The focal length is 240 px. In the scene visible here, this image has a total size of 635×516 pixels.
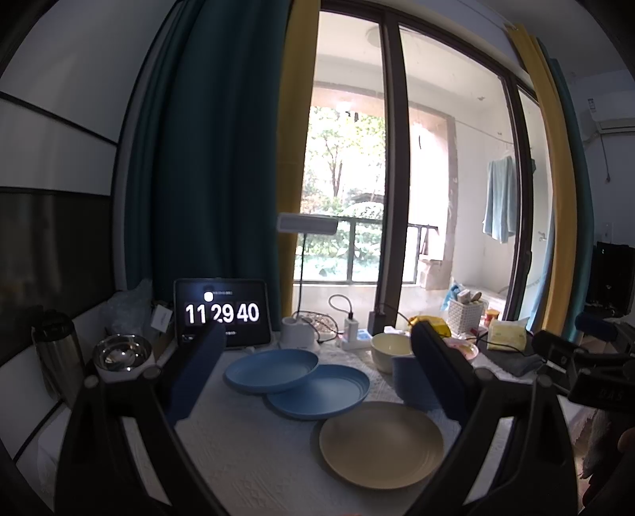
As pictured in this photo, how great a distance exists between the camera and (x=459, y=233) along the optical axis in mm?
2182

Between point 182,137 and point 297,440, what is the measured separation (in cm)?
70.2

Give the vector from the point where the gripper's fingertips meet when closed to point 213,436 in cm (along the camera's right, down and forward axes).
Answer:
(-15.8, 24.3, 14.7)

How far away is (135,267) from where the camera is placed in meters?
0.517

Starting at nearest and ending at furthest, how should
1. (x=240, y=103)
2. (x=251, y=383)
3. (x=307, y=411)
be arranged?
(x=307, y=411) → (x=251, y=383) → (x=240, y=103)

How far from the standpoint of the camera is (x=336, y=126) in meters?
0.786

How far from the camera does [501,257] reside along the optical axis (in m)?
1.920

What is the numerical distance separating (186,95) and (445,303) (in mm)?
1029

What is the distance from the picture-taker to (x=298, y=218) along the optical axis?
1.861 feet

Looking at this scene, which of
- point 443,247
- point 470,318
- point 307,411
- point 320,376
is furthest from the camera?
point 443,247

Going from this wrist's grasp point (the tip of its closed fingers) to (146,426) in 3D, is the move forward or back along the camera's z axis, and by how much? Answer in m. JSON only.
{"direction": "back", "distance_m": 0.090}

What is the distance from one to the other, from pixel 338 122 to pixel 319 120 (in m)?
0.072

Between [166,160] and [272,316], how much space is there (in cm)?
51.6

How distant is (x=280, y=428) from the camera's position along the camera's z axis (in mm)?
323

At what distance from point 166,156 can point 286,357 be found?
1.933ft

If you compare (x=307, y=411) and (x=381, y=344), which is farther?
(x=381, y=344)

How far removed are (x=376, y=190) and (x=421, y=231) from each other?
160.9 cm

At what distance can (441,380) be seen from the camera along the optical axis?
7.5 cm

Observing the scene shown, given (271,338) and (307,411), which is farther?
(271,338)

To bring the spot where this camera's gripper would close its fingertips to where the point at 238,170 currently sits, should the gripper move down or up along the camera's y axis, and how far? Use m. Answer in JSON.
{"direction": "up", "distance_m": 0.250}

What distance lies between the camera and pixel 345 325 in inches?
25.14

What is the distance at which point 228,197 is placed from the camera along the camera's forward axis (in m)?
0.585

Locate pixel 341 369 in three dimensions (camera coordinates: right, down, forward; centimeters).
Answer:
(5.6, 24.0, 47.8)

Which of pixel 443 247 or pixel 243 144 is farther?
pixel 443 247

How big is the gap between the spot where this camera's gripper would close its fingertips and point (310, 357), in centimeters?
41.9

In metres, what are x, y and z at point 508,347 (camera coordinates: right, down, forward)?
(0.511, 0.240, 0.463)

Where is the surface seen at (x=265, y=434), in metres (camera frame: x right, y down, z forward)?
(-0.080, 0.282, 0.306)
